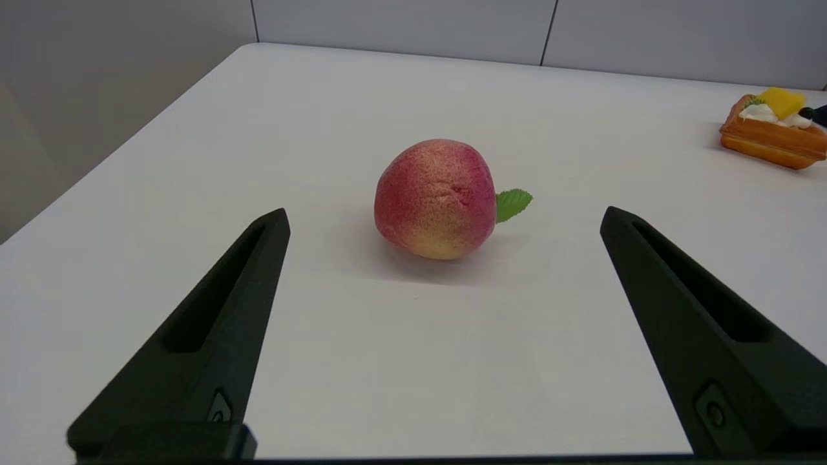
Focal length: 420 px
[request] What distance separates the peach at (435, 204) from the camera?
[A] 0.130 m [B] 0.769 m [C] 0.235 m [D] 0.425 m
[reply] C
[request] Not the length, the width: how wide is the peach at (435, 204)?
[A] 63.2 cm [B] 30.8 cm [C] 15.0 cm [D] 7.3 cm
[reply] D
